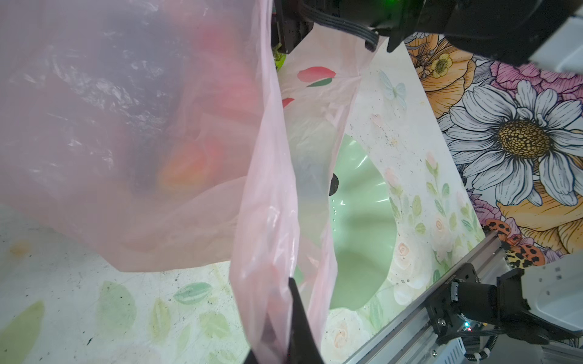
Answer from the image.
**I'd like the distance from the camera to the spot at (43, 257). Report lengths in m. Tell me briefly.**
Around 0.181 m.

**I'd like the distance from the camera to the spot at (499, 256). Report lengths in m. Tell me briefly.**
Around 0.560 m.

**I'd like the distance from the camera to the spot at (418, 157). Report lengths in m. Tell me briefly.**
Around 0.513 m.

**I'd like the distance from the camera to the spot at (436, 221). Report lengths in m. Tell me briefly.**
Around 0.470 m.

